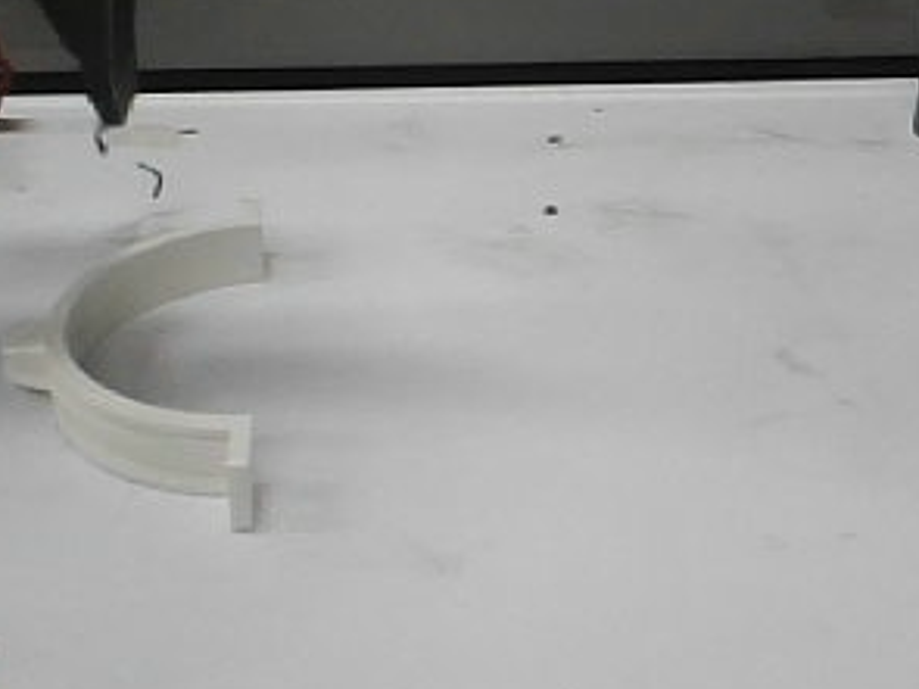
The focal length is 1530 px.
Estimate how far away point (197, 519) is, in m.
0.388
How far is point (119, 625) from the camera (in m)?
0.352
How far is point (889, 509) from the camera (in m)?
0.389
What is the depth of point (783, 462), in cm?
40.6
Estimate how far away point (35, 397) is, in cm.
43.7
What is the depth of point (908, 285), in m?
0.492
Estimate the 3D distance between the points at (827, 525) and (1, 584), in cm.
20.2
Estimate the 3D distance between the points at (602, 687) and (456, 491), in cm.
8.0
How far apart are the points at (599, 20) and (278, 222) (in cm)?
18.9
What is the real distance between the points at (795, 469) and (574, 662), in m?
0.096
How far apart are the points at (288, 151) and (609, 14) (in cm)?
15.4
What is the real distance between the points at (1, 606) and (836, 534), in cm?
20.1
